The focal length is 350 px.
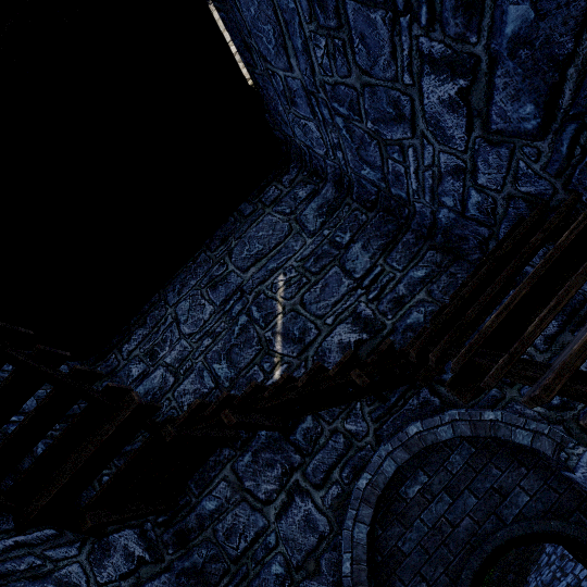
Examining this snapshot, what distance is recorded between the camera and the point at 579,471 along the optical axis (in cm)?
378

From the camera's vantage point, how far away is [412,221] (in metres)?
5.49

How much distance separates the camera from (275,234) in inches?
262

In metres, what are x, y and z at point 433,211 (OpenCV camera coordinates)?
(1.99, -1.17, 4.95)

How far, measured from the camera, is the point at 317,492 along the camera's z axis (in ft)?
15.5

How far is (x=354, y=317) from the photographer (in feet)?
18.0

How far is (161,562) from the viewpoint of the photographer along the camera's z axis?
15.1 ft

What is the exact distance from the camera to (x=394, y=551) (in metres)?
4.59

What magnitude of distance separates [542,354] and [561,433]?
3.05 ft

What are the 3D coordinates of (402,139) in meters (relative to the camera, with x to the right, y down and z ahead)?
(1.31, -1.85, 4.17)

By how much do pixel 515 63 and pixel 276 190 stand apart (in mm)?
4986

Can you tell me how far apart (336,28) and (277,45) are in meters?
1.29

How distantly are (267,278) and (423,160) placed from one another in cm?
325

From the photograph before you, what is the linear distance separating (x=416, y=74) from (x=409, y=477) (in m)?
4.91

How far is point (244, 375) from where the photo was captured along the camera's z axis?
577 cm

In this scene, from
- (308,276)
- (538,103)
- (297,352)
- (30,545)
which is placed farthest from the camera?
(308,276)

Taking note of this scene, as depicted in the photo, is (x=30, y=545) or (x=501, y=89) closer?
(x=501, y=89)

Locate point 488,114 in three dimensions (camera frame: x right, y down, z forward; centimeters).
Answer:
(170, -156, 302)

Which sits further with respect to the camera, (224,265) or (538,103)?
(224,265)

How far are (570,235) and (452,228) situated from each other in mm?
2637

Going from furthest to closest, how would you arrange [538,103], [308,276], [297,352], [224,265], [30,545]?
[224,265], [308,276], [297,352], [30,545], [538,103]

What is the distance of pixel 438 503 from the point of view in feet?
15.2

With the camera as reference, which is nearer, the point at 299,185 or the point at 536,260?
the point at 536,260
